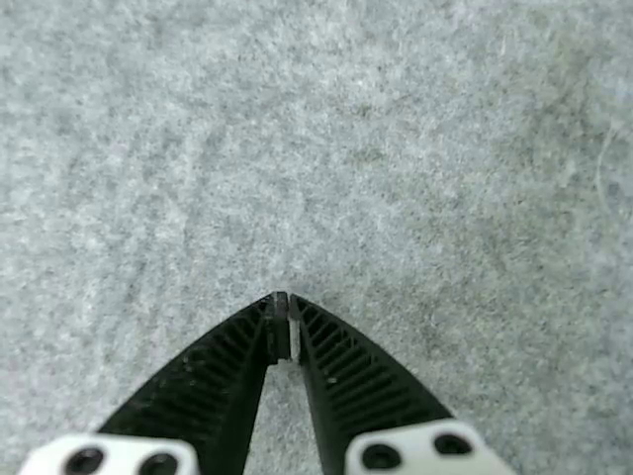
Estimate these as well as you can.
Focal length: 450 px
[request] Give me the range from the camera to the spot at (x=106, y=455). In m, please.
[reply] 0.071
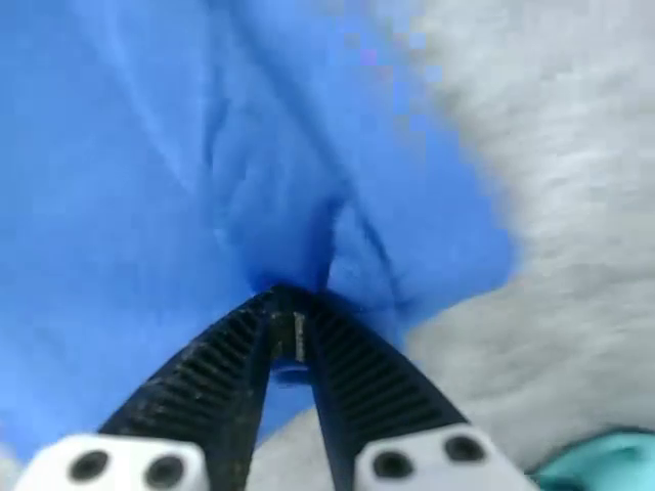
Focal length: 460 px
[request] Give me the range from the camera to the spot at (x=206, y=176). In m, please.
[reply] 0.119
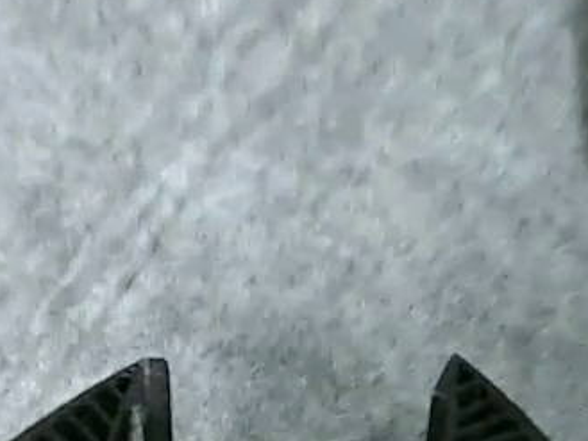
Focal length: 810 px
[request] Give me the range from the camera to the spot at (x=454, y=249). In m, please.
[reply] 0.157
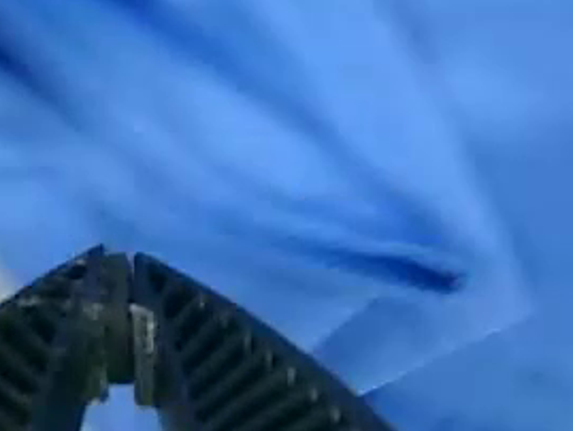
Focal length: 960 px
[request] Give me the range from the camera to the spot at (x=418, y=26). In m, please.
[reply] 0.157
